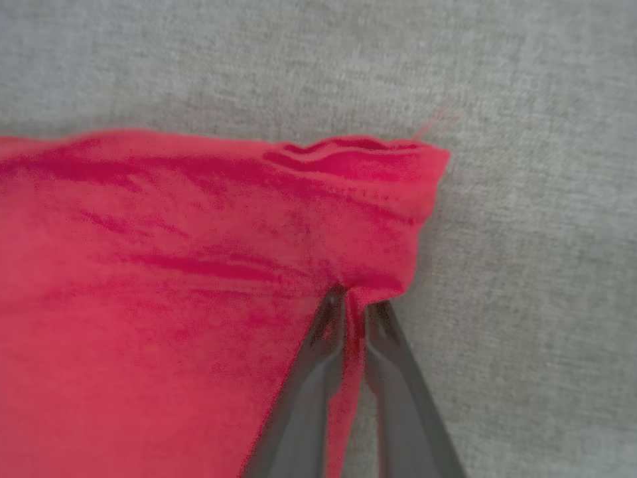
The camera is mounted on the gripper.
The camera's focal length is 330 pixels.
I'm checking: pixel column 568, row 298 further than 170 mm from the camera? True or false?
=> False
From the camera, how far is pixel column 481, row 315 (mm)? Reply in plain English.
=> The camera is 84 mm from pixel column 481, row 315.
How far from the camera would you say pixel column 466, row 289 is (mm)? Reply in plain English.
=> Roughly 83 mm from the viewpoint.
Need depth of pixel column 483, row 119 from the camera. [mm] Reply in plain English.
=> It's roughly 80 mm from the lens.
Using depth, how far is pixel column 568, row 298 from pixel column 466, row 289 (mm)? Reply in plain English.
=> Looks like 28 mm.
So is pixel column 75, row 117 further from the camera than 210 mm, would you say? True or false?
=> False
So how far away from us is pixel column 576, row 32 in this picture (mm)? Reply in plain English.
=> 76 mm.
